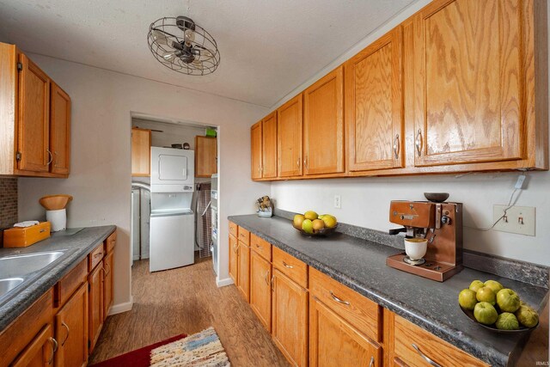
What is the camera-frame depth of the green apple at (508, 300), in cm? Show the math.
Edge pixels: (508, 288), (508, 312)
Real size across the view: about 7.0 cm
Size in the image = 312 - 288 = 24 px
Focal length: about 200 px
Distance from the camera = focal length * real size / size in the image = 200 * 7.0 / 24 = 58.3 cm
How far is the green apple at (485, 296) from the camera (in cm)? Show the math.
Edge pixels: (475, 295), (496, 295)
Real size across the view: about 6.2 cm
Size in the image = 496 - 475 = 21 px
Distance from the camera = focal length * real size / size in the image = 200 * 6.2 / 21 = 59.0 cm
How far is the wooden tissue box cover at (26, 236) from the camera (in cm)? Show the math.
Edge pixels: (2, 239), (50, 231)
Real size across the view: about 32.6 cm
Size in the image = sqrt((50 - 2)^2 + (239 - 231)^2) = 49 px
Distance from the camera = focal length * real size / size in the image = 200 * 32.6 / 49 = 133.1 cm
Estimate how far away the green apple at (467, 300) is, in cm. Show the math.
Edge pixels: (467, 288), (467, 309)
Real size across the view: about 6.7 cm
Size in the image = 309 - 288 = 21 px
Distance from the camera = focal length * real size / size in the image = 200 * 6.7 / 21 = 63.8 cm
